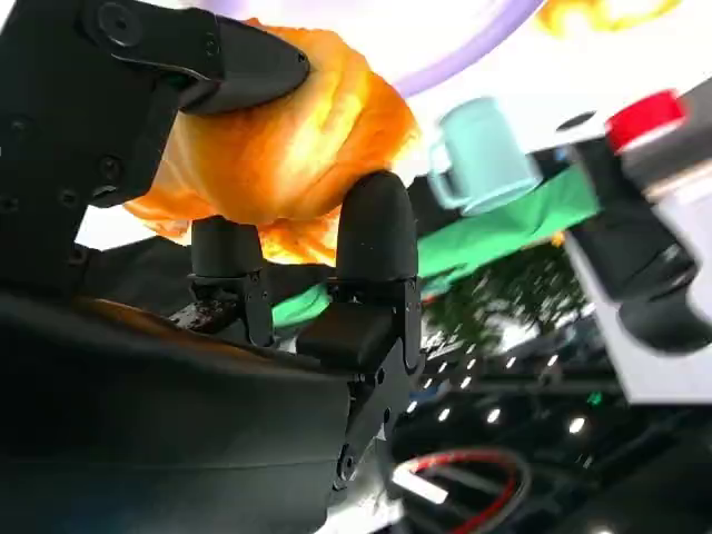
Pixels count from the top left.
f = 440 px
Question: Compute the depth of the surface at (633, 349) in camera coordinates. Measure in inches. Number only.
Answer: 83.2

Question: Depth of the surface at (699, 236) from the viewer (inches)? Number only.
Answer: 66.0

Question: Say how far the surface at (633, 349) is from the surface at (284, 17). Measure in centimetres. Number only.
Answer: 240.3

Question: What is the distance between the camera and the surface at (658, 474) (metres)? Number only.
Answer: 2.938

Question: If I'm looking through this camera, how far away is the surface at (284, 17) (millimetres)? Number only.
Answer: 227

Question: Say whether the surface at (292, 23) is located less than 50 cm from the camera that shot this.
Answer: yes

